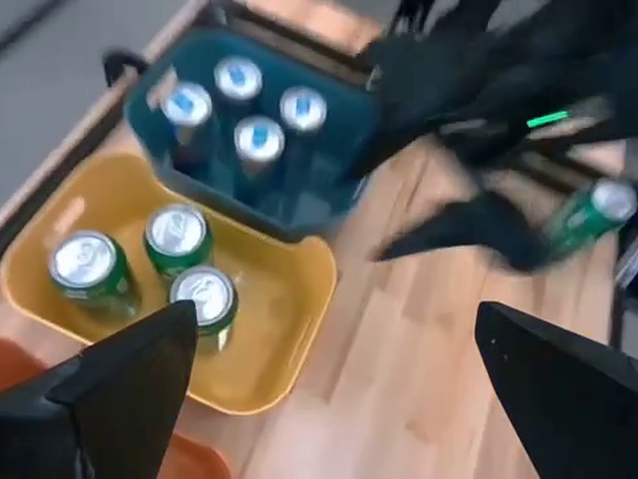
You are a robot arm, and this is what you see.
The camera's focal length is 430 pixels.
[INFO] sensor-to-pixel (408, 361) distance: 518 millimetres
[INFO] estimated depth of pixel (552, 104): 235 millimetres
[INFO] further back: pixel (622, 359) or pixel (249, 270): pixel (249, 270)
